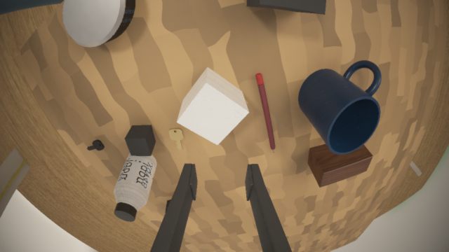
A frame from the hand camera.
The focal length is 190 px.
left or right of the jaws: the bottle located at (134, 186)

It's left for the bottle located at (134, 186).

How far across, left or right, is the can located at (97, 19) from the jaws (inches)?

About 4.8 inches to the left, I think.

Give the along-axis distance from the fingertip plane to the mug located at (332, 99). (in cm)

Estimated 6.9 centimeters.

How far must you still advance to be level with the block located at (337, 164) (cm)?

Still 7.8 centimeters.

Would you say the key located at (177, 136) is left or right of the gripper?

Going by the photo, left.

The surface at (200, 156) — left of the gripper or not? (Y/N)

Y

